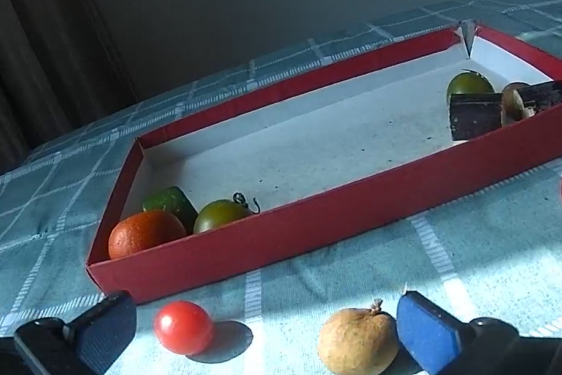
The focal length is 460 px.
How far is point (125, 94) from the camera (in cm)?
136.6
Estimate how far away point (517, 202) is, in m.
0.213
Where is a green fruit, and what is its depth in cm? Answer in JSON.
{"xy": [470, 83], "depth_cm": 27.9}
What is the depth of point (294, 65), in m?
0.562
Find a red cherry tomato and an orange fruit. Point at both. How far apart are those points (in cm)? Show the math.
Red cherry tomato: pixel (181, 326), depth: about 19.7 cm
Orange fruit: pixel (147, 229), depth: about 24.0 cm
Gap across the image: about 4.7 cm
Depth gap = 24.0 - 19.7 = 4.3 cm
Total distance = sqrt(gap across the image^2 + depth gap^2) = sqrt(4.7^2 + 4.3^2) = 6.4 cm
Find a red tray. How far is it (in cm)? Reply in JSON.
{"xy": [341, 107], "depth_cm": 38.3}
